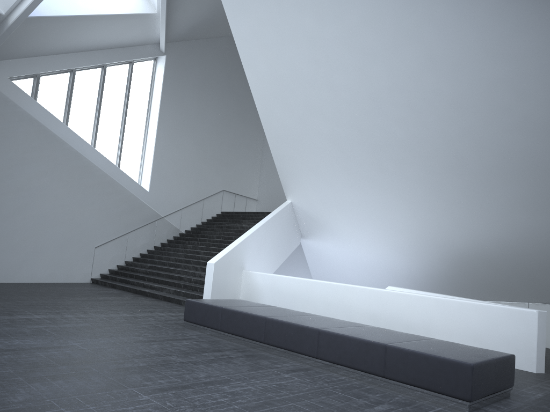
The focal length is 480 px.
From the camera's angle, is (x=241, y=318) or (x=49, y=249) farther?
(x=49, y=249)

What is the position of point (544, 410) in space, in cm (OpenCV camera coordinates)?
(339, 257, 598)

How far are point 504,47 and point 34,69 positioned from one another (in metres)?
13.5

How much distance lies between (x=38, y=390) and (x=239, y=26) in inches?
410

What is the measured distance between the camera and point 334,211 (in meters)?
16.2

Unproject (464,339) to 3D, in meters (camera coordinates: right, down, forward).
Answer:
(3.72, 2.62, 9.33)

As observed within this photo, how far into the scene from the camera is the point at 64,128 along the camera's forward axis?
52.4ft

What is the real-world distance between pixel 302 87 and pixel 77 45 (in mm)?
8276

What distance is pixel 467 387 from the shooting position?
218 inches

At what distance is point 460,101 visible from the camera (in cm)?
955

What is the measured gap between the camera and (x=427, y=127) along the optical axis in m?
10.6

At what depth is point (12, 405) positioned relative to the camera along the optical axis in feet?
14.3

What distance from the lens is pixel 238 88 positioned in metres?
25.0

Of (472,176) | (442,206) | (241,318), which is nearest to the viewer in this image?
(241,318)

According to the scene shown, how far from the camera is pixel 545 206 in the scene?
391 inches

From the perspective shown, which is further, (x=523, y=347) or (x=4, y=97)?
(x=4, y=97)

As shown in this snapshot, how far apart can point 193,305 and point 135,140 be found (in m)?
12.0

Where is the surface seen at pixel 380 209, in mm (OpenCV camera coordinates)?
(3138, 104, 14236)

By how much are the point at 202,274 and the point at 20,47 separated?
8.64 m

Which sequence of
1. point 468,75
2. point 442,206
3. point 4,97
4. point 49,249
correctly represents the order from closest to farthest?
point 468,75 < point 442,206 < point 4,97 < point 49,249

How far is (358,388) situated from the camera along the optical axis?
6.18 metres

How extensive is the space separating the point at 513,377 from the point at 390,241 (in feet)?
28.4

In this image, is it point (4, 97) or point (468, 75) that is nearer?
point (468, 75)
